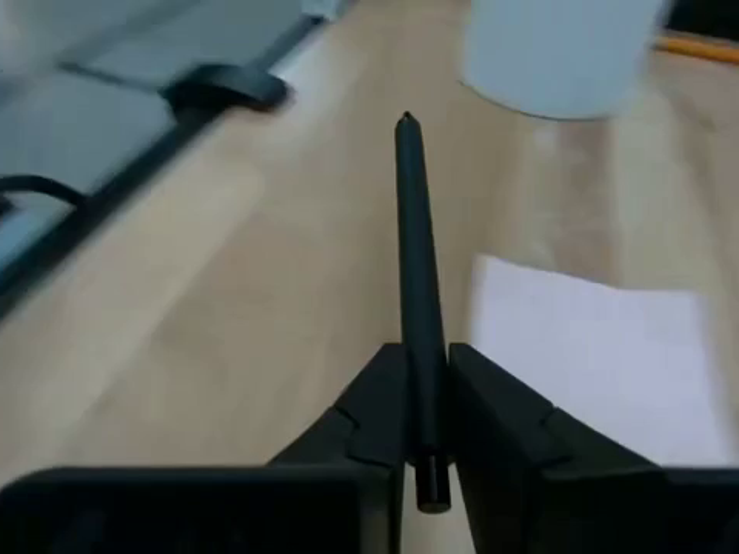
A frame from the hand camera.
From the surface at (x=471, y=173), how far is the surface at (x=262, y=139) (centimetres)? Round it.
10 cm

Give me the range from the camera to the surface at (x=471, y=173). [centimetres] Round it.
22 cm

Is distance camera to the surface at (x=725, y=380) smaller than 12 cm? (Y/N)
N

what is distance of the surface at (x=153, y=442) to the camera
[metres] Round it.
0.13 m

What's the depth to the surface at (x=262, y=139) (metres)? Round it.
0.23 m

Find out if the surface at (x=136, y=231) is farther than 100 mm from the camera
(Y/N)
Y

